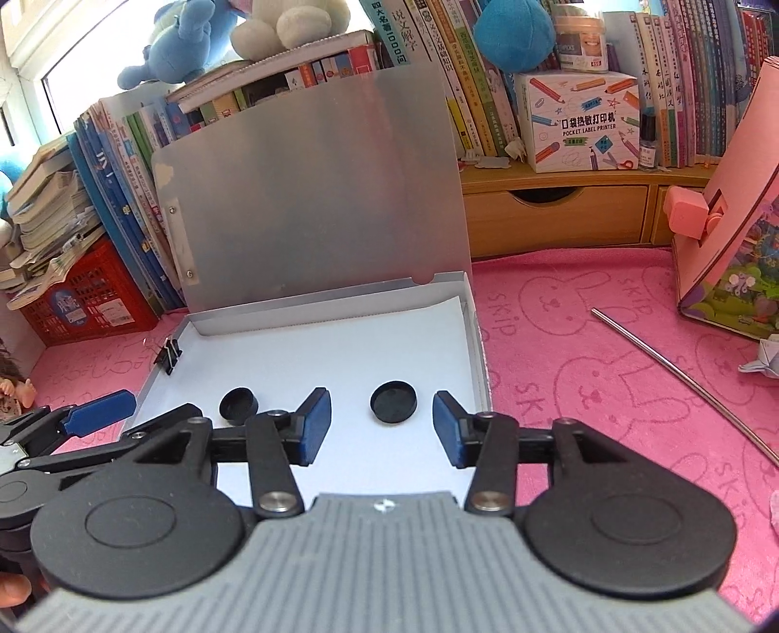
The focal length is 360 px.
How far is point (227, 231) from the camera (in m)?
0.341
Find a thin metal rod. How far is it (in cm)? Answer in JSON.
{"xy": [612, 324], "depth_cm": 26.0}
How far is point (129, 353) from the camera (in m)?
0.388
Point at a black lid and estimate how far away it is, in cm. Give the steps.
Pixel: (393, 403)
Endpoints: (372, 409), (416, 395)
Span in the image = √((416 − 372)² + (409 − 395)²) = 46 px
Physical span ≈ 3.3 cm
Depth = focal length × physical span / span in the image = 360 × 3.3 / 46 = 25.8 cm
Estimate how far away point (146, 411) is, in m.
0.275
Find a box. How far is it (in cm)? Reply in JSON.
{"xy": [577, 120], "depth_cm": 26.3}
